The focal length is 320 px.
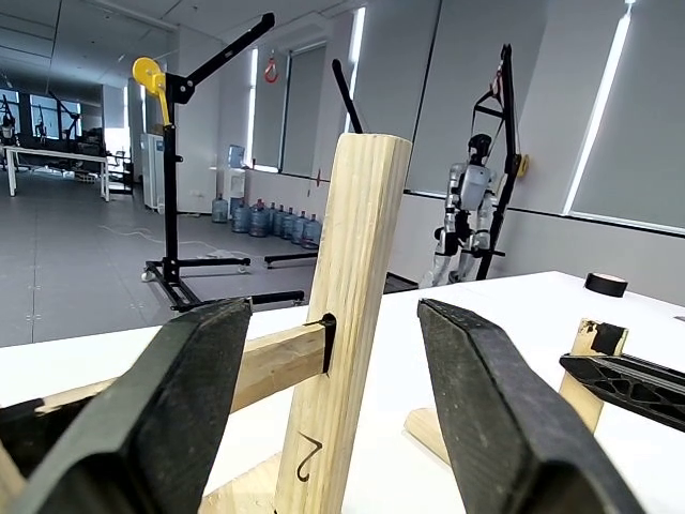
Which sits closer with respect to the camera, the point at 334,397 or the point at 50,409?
the point at 50,409

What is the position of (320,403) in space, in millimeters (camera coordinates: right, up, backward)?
(-11, -62, -165)

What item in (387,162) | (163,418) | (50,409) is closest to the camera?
(163,418)

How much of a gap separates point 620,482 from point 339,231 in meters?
0.134

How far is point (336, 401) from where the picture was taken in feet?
0.525

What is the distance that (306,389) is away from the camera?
6.73 inches

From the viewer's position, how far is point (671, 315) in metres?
0.837

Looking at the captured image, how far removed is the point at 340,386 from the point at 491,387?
0.108m

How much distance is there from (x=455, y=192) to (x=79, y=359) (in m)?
1.899

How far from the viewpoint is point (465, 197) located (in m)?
1.861

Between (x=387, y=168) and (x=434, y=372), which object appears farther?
(x=387, y=168)

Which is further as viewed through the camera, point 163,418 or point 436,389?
point 436,389

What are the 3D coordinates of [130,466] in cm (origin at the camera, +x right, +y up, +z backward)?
(-3.0, -2.6, -4.6)

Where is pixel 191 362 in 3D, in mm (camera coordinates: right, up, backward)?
(-30, -16, -64)

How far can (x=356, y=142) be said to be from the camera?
0.513 ft

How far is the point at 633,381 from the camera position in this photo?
0.612ft

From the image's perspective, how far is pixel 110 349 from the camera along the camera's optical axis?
344 mm

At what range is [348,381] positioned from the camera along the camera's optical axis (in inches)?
6.20

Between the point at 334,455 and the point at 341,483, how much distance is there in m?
0.021

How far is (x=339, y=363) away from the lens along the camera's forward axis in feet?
0.523

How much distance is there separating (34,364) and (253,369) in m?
0.311

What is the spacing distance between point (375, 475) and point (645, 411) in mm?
177

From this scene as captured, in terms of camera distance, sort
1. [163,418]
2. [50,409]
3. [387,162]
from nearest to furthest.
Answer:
[163,418] → [50,409] → [387,162]
